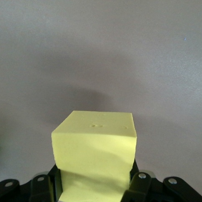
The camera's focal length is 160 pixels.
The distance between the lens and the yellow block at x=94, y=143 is 11.7 centimetres.
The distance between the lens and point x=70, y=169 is 12.5 centimetres.
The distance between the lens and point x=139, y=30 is 22.7 centimetres.
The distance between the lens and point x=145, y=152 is 26.4 centimetres.
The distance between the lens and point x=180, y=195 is 9.0 centimetres.
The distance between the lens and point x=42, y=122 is 28.2 centimetres.
